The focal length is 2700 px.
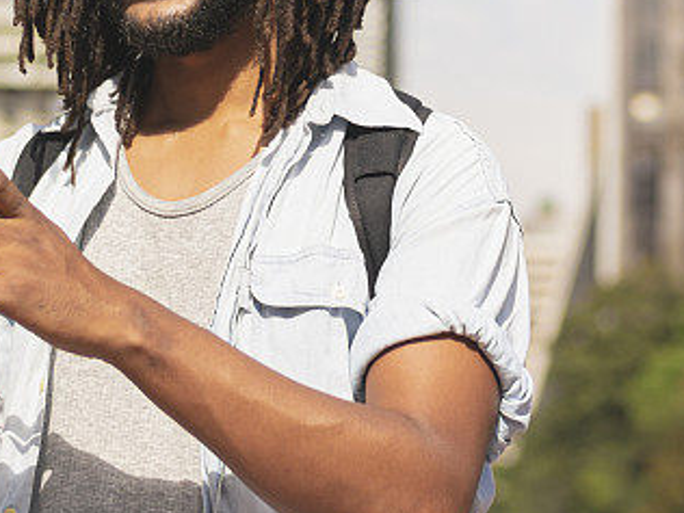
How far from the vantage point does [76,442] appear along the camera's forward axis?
261cm

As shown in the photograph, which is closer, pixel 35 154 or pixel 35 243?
pixel 35 243

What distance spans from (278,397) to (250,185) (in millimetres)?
439

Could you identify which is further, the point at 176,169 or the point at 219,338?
the point at 176,169

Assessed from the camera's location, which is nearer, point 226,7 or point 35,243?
point 35,243

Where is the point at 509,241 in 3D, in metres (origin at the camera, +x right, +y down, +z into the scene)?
(0.16, -0.01, 2.58)

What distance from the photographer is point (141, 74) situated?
2.88 meters

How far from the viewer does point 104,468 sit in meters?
2.58

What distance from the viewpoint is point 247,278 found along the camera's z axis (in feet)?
8.46

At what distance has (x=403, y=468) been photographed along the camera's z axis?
7.61 ft

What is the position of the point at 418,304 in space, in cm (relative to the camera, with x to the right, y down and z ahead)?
(7, 4, 243)

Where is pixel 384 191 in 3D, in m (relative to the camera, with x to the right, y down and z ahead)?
(0.04, -0.06, 2.61)

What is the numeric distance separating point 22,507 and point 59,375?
0.14 meters

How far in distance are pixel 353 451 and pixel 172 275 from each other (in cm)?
44

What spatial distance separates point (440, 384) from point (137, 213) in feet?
1.57

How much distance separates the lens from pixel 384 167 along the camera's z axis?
2625mm

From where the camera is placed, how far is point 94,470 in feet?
8.47

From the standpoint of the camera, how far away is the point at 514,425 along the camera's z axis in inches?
99.7

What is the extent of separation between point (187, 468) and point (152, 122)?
0.46 meters

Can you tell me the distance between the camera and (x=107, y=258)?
270 centimetres

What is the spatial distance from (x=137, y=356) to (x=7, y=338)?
519 mm
